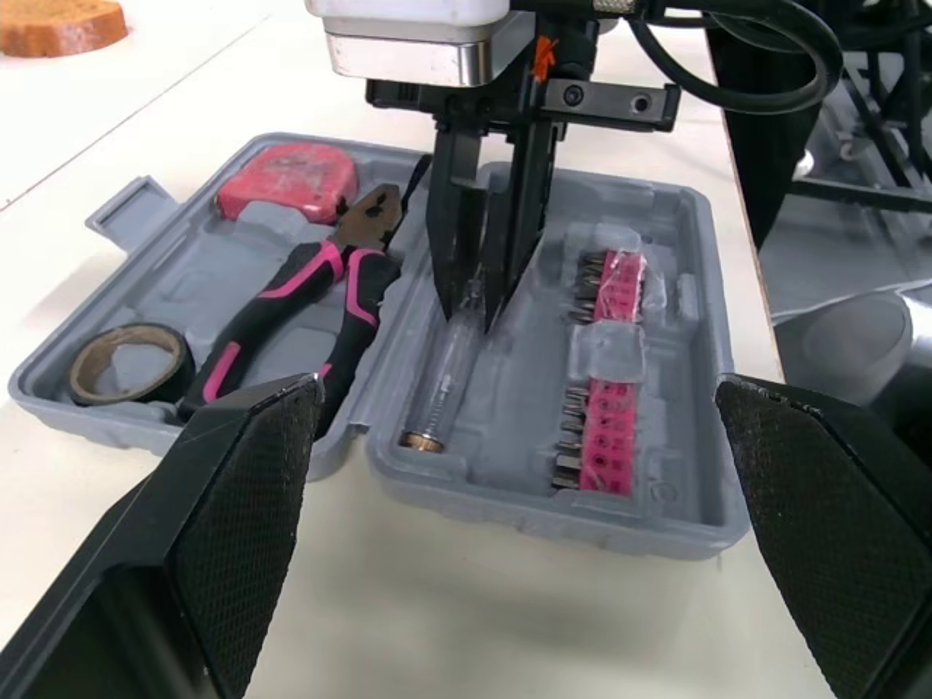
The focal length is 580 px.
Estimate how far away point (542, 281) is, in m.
0.253
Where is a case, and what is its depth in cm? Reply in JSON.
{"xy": [677, 377], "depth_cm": 22.1}
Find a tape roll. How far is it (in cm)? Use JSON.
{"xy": [125, 393], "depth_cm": 20.5}
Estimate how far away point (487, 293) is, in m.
0.207
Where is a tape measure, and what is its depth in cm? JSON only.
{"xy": [290, 178], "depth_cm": 28.9}
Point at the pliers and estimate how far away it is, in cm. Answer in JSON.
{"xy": [299, 299], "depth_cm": 23.8}
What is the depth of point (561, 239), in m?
0.274
